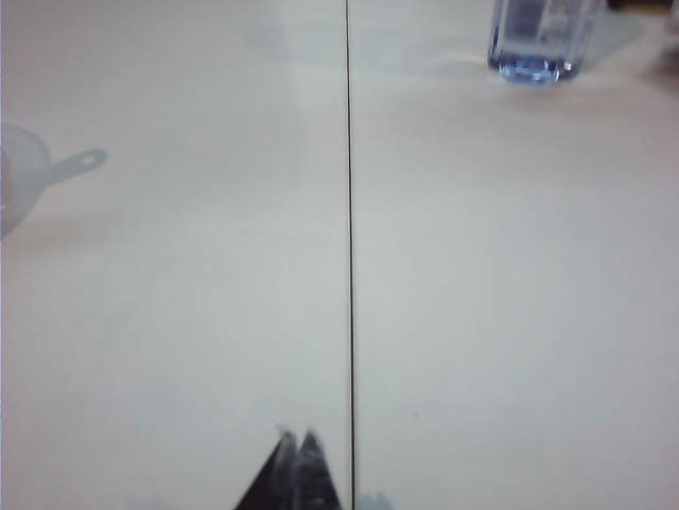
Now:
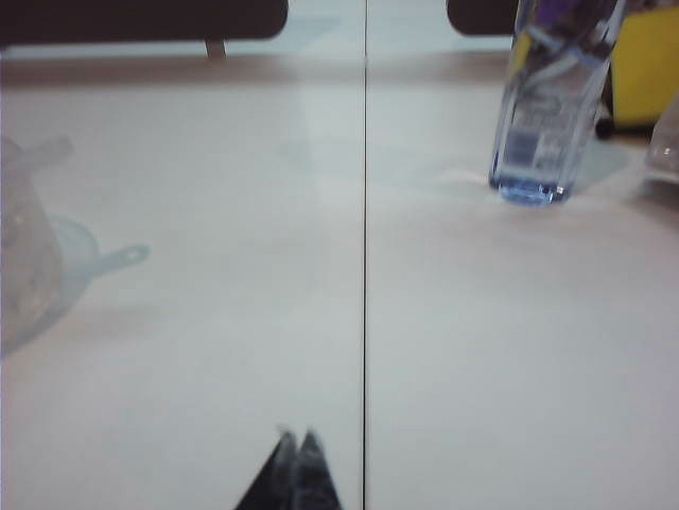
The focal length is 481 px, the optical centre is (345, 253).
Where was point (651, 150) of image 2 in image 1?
[672, 17]
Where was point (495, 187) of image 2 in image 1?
[496, 67]
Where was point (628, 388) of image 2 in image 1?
[644, 274]
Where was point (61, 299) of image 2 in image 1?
[11, 210]
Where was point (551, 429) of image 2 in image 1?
[557, 321]
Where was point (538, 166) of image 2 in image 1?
[543, 40]
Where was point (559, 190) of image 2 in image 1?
[567, 67]
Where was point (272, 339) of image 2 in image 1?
[247, 242]
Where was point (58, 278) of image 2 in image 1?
[7, 189]
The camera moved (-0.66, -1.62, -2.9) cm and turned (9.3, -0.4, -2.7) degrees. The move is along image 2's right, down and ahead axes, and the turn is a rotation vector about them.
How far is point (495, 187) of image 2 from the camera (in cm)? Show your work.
Same point in image 1: (496, 67)
Lens distortion: small
With the camera's turn undone = (496, 67) rotated by (-9.3, 0.4, 2.7) degrees = (499, 159)
Parallax in y = 159 − 187 = -28 px
Pixels from centre = 159 − 253 = -94 px
Depth = (focal length × move down − pixels from centre × move ahead) / parallax = (481 × (-1.62) − (-94) × (-2.9)) / (-28) = (-779.22 − 272.6) / (-28) = -1051.82 / (-28) = 37.6 cm
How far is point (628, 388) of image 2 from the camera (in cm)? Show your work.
Same point in image 1: (644, 274)
Lens distortion: small
With the camera's turn undone = (644, 274) rotated by (-9.3, 0.4, 2.7) degrees = (652, 368)
Parallax in x = 652 − 628 = 24 px
Pixels from centre = 652 − 345 = 307 px
Depth = (focal length × move right − pixels from centre × move ahead) / parallax = (481 × (-0.66) − 307 × (-2.9)) / 24 = (-317.46 − (-890.3)) / 24 = 572.84 / 24 = 23.9 cm
